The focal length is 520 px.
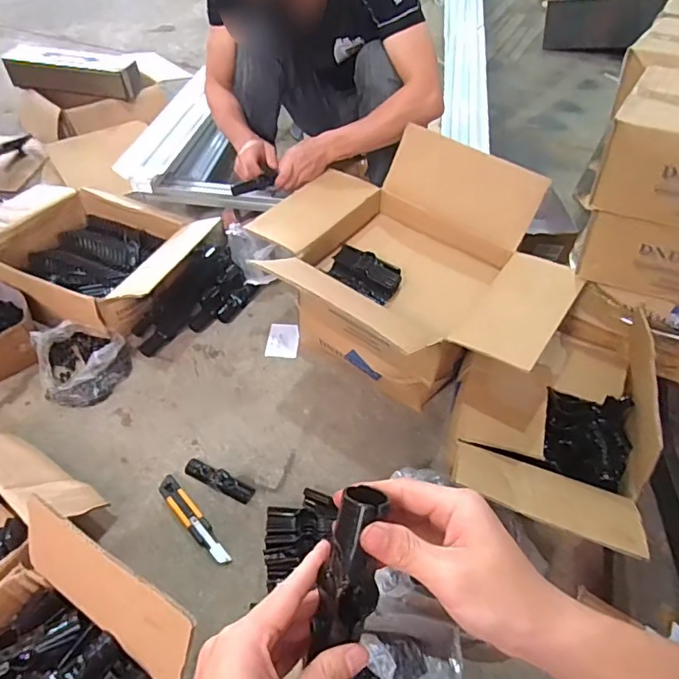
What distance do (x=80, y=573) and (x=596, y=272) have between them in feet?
2.819

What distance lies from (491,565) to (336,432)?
2.269 ft

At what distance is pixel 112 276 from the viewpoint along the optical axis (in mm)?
1187

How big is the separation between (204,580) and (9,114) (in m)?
1.810

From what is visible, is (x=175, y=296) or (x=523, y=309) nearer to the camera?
(x=523, y=309)

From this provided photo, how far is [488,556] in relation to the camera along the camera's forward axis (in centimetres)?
30.8

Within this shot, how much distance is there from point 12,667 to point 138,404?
0.491 meters

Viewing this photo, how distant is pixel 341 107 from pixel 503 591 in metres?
1.255

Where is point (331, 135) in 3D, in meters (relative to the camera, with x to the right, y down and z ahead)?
(-0.016, -0.423, 1.090)

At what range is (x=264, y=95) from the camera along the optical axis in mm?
1203

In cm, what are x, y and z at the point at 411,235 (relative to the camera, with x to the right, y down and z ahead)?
(14.6, -20.7, 104.5)

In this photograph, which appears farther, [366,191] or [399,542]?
[366,191]

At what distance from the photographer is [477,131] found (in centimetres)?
135.2

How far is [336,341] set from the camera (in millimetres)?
1025

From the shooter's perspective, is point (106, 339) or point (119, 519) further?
point (106, 339)

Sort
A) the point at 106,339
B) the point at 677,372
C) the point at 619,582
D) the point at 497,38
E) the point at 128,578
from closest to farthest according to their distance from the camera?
1. the point at 128,578
2. the point at 619,582
3. the point at 677,372
4. the point at 106,339
5. the point at 497,38

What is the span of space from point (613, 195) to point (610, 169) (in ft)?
0.139

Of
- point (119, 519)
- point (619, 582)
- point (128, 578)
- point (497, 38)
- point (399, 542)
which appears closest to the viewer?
point (399, 542)

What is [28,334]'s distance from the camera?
105.9 centimetres

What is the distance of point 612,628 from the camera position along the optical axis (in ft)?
0.979

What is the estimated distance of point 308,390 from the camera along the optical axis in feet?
3.476

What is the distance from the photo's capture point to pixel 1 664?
0.619 m

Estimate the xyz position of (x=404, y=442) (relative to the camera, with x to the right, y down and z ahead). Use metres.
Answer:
(0.121, 0.192, 0.970)
